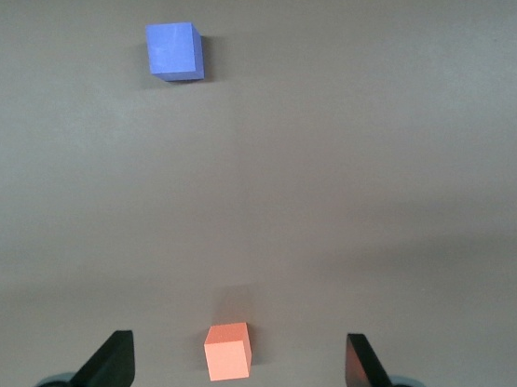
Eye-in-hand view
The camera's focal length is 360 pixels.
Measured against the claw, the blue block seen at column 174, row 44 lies left.
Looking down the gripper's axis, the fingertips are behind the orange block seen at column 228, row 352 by 36.1 cm.
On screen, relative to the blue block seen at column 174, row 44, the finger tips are lower.
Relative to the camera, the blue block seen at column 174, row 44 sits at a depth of 45.6 cm.
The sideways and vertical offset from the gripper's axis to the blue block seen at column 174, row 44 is 10.4 cm to the left and 23.4 cm up.
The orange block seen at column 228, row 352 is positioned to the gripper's left.
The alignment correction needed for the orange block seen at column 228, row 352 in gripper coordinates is 4.4 cm to the left and 20.1 cm down.
